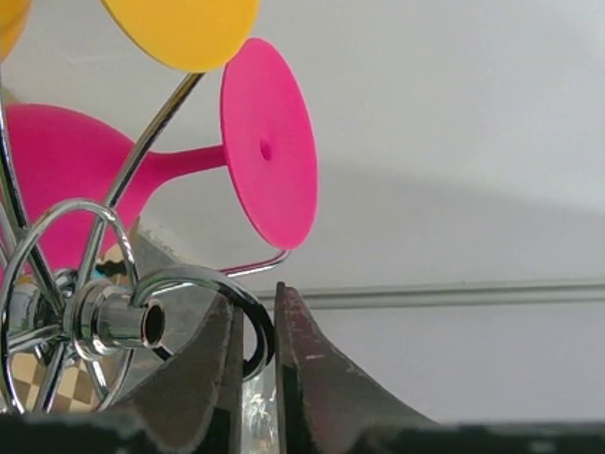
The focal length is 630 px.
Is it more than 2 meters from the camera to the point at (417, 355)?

no

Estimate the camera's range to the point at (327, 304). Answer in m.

1.043 meters

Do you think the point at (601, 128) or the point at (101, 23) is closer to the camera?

the point at (101, 23)

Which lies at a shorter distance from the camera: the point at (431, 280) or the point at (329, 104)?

the point at (329, 104)

